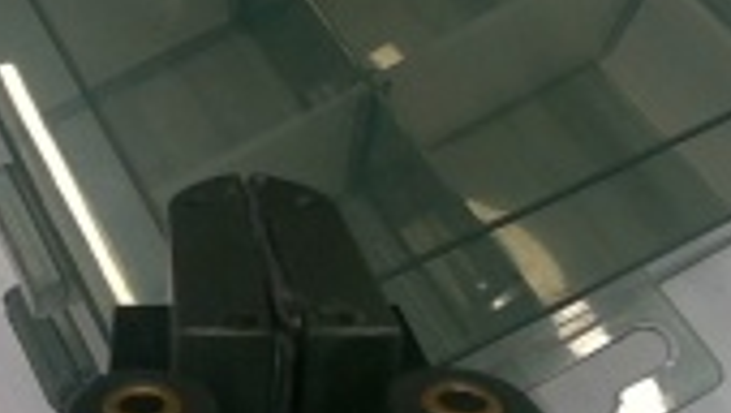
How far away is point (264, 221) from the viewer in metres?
0.099

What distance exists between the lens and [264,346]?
7.8 centimetres

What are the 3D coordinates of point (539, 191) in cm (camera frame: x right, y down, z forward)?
(3.4, -0.3, 20.5)

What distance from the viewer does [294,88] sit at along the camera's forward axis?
20.4 cm

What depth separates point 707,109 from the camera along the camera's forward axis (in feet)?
0.664

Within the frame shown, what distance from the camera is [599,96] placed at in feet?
0.707

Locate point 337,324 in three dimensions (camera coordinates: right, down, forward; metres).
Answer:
(-0.003, 0.010, 0.080)

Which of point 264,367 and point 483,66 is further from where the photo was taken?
point 483,66

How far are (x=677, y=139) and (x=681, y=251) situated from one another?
0.045 meters

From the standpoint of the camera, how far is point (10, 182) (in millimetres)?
152

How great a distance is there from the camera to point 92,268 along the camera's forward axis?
143 millimetres

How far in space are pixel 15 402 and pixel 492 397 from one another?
0.129 metres

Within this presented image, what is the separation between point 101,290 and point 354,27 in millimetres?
103

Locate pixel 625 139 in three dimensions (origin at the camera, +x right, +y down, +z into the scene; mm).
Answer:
(53, -14, 212)

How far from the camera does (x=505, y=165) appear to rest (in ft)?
0.677

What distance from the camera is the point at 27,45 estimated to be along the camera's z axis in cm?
16.7

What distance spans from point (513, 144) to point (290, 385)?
0.137m

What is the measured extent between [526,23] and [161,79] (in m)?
0.077
